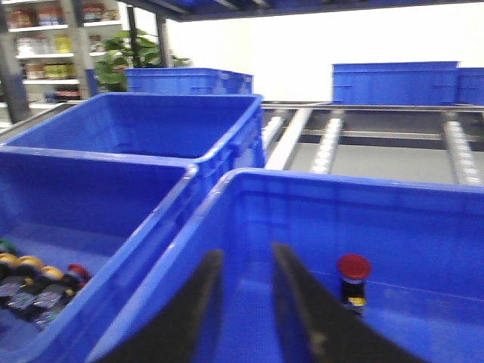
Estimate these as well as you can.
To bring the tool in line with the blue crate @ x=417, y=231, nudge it right.
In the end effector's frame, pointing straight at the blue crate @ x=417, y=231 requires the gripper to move down.
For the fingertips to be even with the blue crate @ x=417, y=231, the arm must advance 28.8 centimetres.
